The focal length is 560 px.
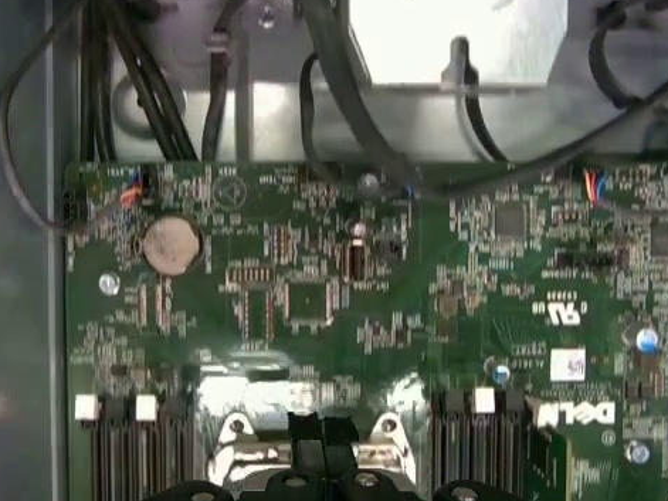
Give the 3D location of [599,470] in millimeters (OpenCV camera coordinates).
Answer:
(99, 82, 221)

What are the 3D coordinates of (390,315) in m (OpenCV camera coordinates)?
(0.021, 0.024, 0.211)

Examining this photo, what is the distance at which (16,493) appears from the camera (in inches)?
6.70

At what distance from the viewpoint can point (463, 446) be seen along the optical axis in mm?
213

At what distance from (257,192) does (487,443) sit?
12.5cm

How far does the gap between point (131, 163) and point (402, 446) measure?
0.144 m

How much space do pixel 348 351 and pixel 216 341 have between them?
49 mm

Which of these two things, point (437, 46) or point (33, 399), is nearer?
point (437, 46)

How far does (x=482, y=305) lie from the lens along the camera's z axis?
21.3cm

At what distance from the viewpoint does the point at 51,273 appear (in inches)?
7.58

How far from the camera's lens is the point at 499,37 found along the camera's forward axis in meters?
0.123

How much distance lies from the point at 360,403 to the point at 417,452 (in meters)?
0.028

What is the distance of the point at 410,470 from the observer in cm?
21.2

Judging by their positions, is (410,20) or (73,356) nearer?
(410,20)

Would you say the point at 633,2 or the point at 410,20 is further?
the point at 633,2

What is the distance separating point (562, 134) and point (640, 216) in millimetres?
42

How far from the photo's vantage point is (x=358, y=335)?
210 mm

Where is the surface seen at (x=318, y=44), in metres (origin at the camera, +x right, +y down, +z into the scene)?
(-0.004, -0.049, 0.131)

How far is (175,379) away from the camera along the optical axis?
0.205m

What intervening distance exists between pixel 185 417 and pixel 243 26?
148 millimetres

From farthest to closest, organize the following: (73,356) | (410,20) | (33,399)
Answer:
(73,356) → (33,399) → (410,20)

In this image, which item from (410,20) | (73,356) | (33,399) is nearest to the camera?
(410,20)

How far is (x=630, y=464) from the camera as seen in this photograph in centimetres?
22.2
